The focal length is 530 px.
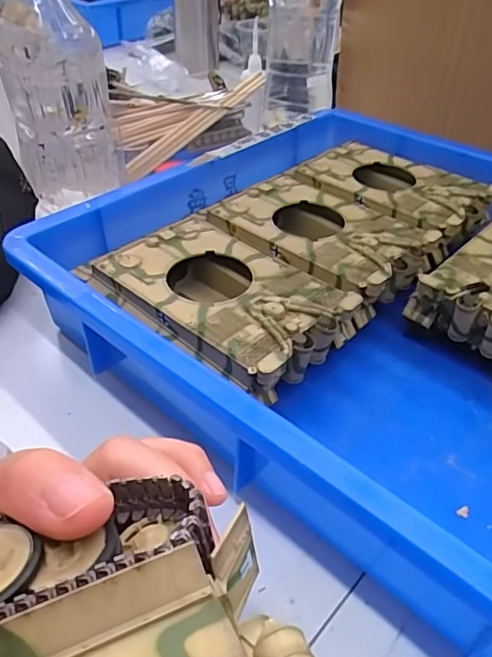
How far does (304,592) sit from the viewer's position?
0.245 m

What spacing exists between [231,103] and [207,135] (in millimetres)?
45

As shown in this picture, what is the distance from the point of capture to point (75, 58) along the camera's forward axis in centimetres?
43.1

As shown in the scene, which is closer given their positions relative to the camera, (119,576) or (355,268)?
(119,576)

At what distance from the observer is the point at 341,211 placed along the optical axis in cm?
41.8

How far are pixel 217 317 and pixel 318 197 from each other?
176 mm

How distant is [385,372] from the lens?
0.348 m

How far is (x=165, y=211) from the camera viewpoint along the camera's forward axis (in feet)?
1.370

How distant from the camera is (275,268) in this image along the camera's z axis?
34.9 centimetres

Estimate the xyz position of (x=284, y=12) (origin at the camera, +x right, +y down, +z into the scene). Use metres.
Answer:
(0.039, -0.316, 0.532)

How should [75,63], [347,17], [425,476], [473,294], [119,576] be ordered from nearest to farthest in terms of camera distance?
1. [119,576]
2. [425,476]
3. [473,294]
4. [75,63]
5. [347,17]

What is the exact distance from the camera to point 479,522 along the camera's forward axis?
26.9 centimetres

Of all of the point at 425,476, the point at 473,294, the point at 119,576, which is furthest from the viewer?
the point at 473,294

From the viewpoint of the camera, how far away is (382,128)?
503 millimetres

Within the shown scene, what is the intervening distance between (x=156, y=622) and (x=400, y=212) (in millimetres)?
378

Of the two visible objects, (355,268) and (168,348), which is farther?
(355,268)

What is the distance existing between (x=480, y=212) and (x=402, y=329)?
0.129m

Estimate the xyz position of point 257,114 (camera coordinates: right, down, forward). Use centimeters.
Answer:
(1.3, -24.5, 60.7)

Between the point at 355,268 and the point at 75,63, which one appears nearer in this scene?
the point at 355,268

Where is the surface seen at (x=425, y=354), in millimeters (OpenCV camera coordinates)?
(126, 18, 366)

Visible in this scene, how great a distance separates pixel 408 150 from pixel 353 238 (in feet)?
0.566

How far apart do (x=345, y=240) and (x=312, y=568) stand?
0.221 m

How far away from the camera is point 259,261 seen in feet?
1.165
